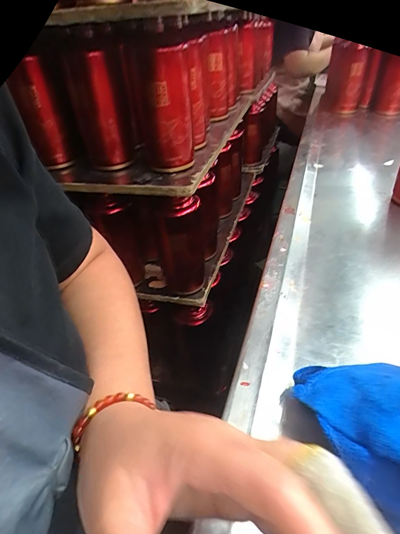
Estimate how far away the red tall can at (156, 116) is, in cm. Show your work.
Edge pixels: (155, 47), (166, 173)
Actual size ≈ 17.8 cm
Apparent size = √((166 - 155)² + (173 - 47)²) = 126 px
Focal length ≈ 350 px
Depth = focal length · actual size / apparent size = 350 · 17.8 / 126 = 49.4 cm
